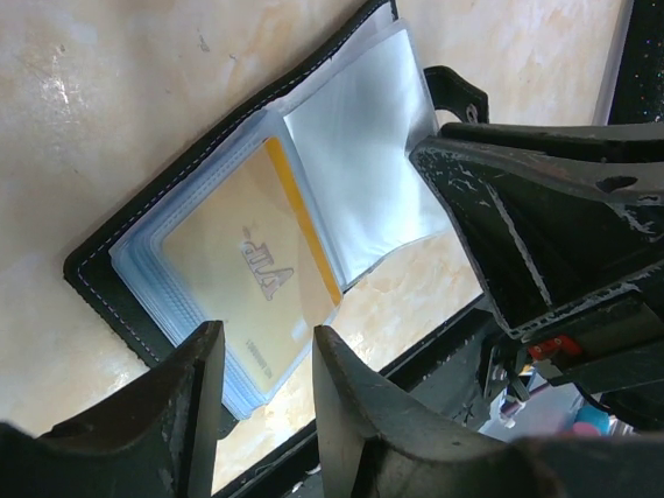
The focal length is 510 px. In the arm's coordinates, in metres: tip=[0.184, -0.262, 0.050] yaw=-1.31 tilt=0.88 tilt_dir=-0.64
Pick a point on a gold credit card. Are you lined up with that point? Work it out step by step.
Gold credit card: at (244, 252)
Spot straight below the gripper: (210, 310)
Offset right in the picture ≈ 0.014 m
Offset up in the picture ≈ 0.017 m
Picture right, in the arm's axes = (cos(yaw), sin(yaw)) = (cos(-1.31), sin(-1.31)) = (0.258, -0.966)
Picture up, in the arm's axes = (-sin(yaw), cos(yaw)) = (0.966, 0.258)
Move = offset right * picture right + offset up * picture up = 0.014 * (0.258, -0.966) + 0.017 * (0.966, 0.258) = (0.020, -0.009) m
New position = tip + move = (0.184, -0.262) + (0.020, -0.009) = (0.204, -0.271) m
Length of the move = sqrt(0.020^2 + (-0.009)^2) = 0.022 m
Lined up (within 0.02 m)? 0.022 >= 0.02, so no
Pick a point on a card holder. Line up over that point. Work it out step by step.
Card holder: at (93, 278)
Spot straight below the gripper: (210, 310)
Offset right in the picture ≈ -0.036 m
Offset up in the picture ≈ 0.020 m
Picture right, in the arm's axes = (cos(yaw), sin(yaw)) = (cos(-1.31), sin(-1.31)) = (0.258, -0.966)
Picture up, in the arm's axes = (-sin(yaw), cos(yaw)) = (0.966, 0.258)
Move = offset right * picture right + offset up * picture up = -0.036 * (0.258, -0.966) + 0.020 * (0.966, 0.258) = (0.010, 0.040) m
New position = tip + move = (0.184, -0.262) + (0.010, 0.040) = (0.194, -0.222) m
Length of the move = sqrt(0.010^2 + 0.040^2) = 0.041 m
Lined up before moving (within 0.02 m)? 0.041 >= 0.02, so no
